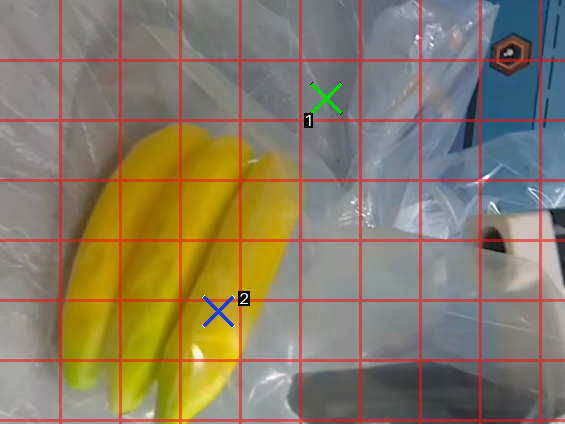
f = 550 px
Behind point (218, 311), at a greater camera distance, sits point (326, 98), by 288 mm.
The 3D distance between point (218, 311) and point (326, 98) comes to 326 mm.
